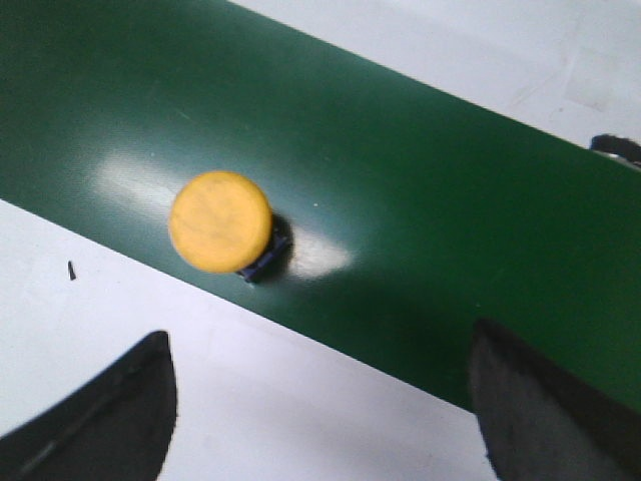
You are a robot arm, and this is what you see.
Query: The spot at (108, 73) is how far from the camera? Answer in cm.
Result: 26.5 cm
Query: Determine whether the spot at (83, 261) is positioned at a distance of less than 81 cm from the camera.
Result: yes
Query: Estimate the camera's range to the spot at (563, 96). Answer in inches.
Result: 13.0 in
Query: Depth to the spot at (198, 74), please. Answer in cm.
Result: 26.4 cm
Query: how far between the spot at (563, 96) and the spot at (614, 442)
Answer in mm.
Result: 315 mm
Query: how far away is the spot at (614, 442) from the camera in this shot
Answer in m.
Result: 0.067 m
